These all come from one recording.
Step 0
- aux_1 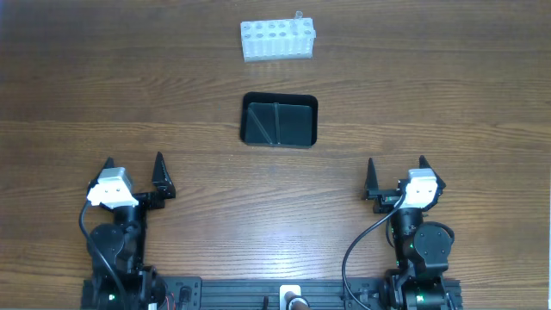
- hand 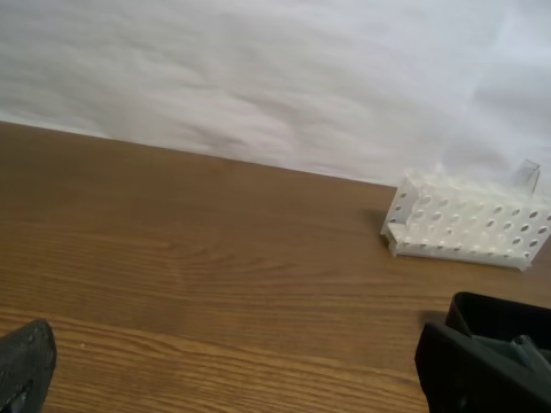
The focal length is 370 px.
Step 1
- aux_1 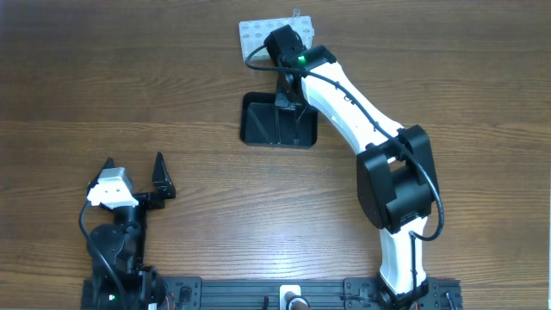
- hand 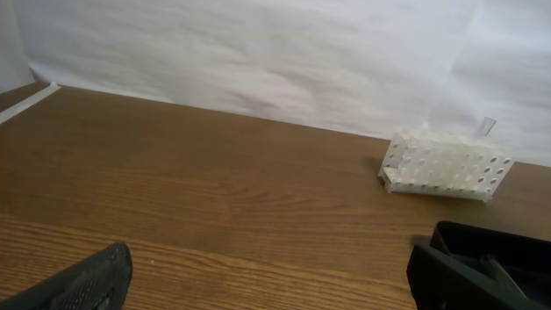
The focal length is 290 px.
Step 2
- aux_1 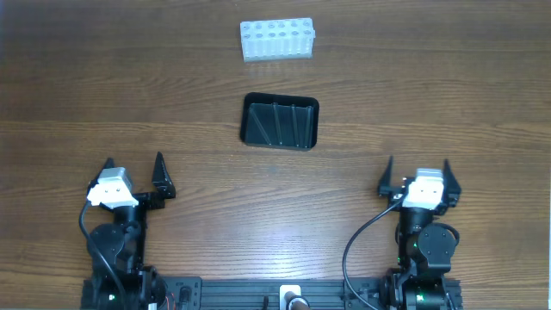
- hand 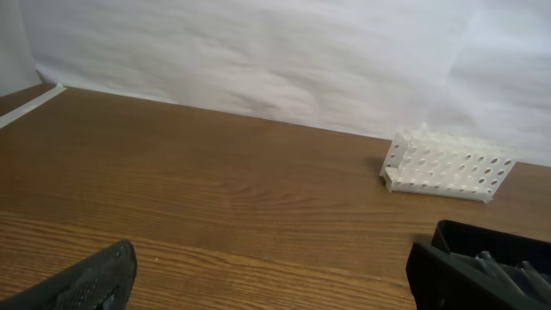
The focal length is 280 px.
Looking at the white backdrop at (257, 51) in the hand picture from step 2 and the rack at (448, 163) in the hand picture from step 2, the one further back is the white backdrop.
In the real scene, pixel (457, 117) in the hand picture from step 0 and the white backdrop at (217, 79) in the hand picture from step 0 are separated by thirty-eight centimetres, point to point.
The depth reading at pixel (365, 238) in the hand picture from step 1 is thirty-six centimetres.
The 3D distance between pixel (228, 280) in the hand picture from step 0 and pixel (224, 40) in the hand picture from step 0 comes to thirty-six centimetres.
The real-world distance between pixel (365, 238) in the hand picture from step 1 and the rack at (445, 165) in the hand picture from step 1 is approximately twenty centimetres.
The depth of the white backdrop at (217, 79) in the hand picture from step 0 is fifty-seven centimetres.
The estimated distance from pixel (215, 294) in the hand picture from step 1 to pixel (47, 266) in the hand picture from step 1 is sixteen centimetres.
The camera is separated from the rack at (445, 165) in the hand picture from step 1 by forty-five centimetres.
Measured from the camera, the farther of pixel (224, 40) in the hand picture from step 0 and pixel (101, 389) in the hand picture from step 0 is pixel (224, 40) in the hand picture from step 0.
